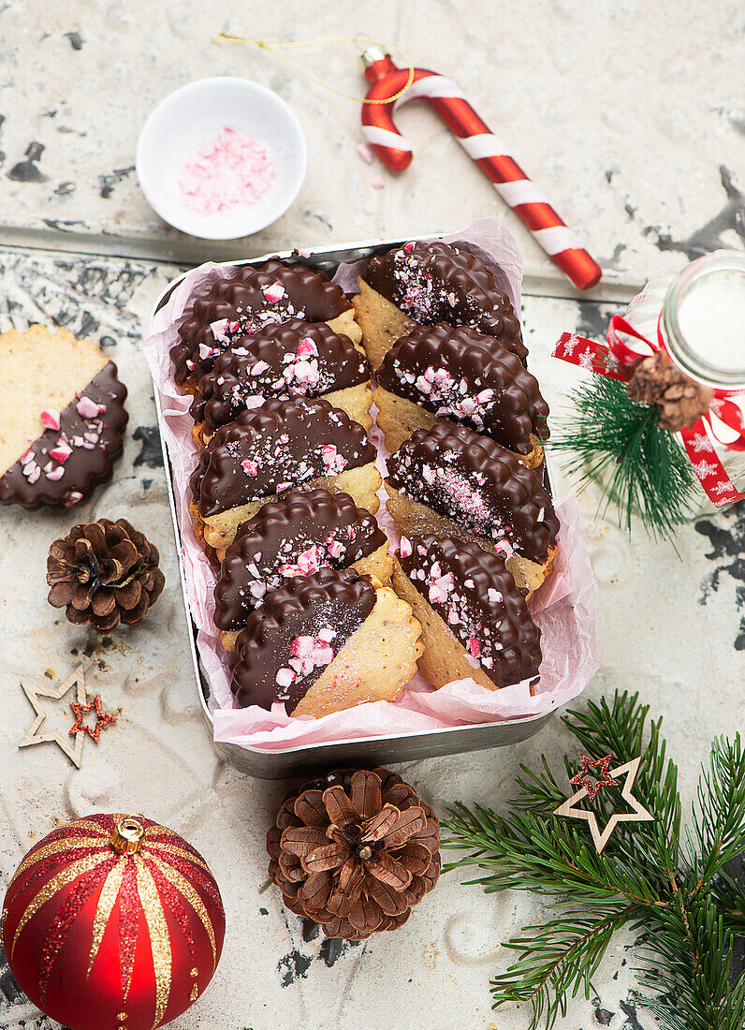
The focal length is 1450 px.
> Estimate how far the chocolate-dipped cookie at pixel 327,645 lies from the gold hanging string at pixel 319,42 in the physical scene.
They're about 27.6 centimetres apart.
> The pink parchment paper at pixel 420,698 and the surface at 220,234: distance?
Approximately 20.5 centimetres.
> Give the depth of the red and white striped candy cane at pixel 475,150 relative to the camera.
Its depth is about 59.7 centimetres.
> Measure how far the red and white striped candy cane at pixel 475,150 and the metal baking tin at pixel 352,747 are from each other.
They're about 25.6 centimetres apart.
